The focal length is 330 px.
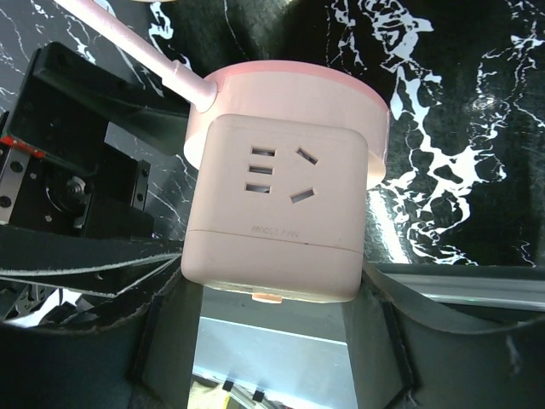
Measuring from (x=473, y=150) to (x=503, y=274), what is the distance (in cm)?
14.4

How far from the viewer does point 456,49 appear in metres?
0.154

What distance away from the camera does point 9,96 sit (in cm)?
32.7

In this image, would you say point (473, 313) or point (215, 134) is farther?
point (215, 134)

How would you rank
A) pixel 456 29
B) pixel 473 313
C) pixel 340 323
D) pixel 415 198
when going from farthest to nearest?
1. pixel 340 323
2. pixel 415 198
3. pixel 456 29
4. pixel 473 313

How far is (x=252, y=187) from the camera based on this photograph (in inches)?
4.43

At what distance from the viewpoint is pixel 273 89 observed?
12.9 centimetres

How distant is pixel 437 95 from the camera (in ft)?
0.562

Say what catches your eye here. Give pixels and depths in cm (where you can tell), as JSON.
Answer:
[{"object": "pink cube socket", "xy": [282, 204], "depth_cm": 11.0}, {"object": "pink cord", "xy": [126, 39]}]

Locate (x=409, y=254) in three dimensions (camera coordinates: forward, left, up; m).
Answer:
(0.267, -0.107, -0.037)

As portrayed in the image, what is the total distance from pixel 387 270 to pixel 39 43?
30.4 cm

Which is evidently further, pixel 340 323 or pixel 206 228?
pixel 340 323

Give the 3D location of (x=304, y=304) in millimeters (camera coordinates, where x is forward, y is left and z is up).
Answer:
(398, -34, -115)

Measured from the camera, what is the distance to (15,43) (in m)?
0.268

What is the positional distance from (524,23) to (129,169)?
0.788 ft

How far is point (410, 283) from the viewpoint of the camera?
4.34 inches

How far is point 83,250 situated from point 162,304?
89 millimetres

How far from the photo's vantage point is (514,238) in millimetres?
216
